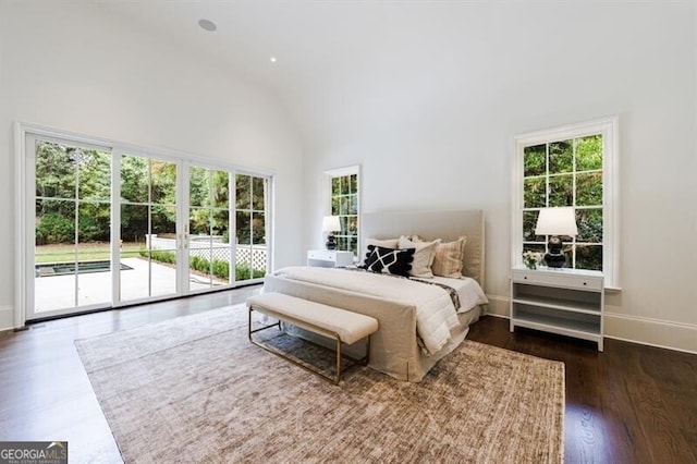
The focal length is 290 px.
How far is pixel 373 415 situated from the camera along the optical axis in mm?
1691

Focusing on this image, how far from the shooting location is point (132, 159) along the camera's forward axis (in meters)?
3.89

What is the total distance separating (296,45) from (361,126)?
153cm

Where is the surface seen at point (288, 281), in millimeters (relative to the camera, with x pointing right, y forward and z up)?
(-616, 2953, -505)

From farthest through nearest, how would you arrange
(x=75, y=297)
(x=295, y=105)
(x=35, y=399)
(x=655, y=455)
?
(x=295, y=105) > (x=75, y=297) > (x=35, y=399) > (x=655, y=455)

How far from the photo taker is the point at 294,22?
350 cm

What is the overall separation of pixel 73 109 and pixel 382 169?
155 inches

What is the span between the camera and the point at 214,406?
176cm

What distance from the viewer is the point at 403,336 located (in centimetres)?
209

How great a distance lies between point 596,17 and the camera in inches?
105

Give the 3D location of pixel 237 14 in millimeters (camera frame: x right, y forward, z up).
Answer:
(-1333, 3494, 2620)

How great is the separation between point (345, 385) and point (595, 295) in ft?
8.99

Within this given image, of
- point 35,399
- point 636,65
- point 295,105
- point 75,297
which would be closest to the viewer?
point 35,399

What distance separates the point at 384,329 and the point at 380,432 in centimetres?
73

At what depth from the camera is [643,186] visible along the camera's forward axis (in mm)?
2748

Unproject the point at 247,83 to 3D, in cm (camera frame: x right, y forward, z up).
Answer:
(-170, 489, 251)

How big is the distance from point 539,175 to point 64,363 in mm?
4930

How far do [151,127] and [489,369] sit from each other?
475 centimetres

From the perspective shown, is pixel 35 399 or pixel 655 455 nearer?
pixel 655 455

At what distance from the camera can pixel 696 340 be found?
2.53m

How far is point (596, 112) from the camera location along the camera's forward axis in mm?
2947

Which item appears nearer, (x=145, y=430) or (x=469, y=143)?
(x=145, y=430)

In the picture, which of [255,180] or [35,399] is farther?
[255,180]
